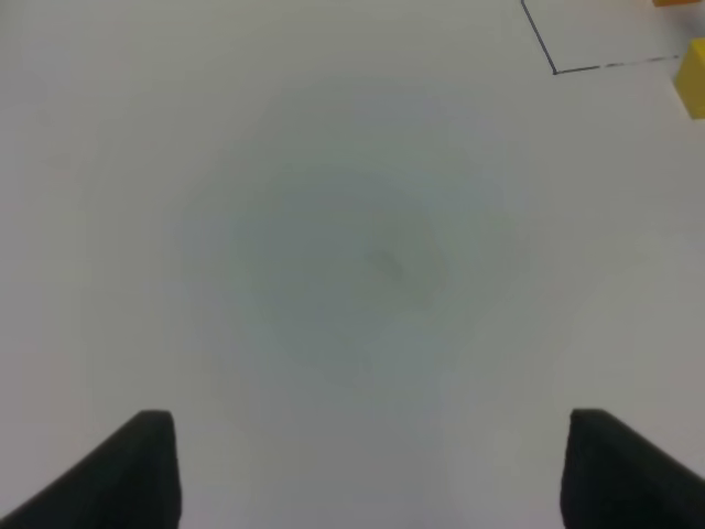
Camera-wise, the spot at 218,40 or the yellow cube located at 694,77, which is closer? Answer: The yellow cube located at 694,77.
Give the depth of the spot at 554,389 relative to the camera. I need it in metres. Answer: Approx. 0.374 metres.
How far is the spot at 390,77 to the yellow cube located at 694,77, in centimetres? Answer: Approx. 22.1 centimetres.
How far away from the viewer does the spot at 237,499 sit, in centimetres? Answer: Approx. 34.8 centimetres.
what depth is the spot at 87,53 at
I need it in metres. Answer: Approx. 0.564 metres.
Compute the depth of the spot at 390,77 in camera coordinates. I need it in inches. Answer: Approx. 20.7 inches.
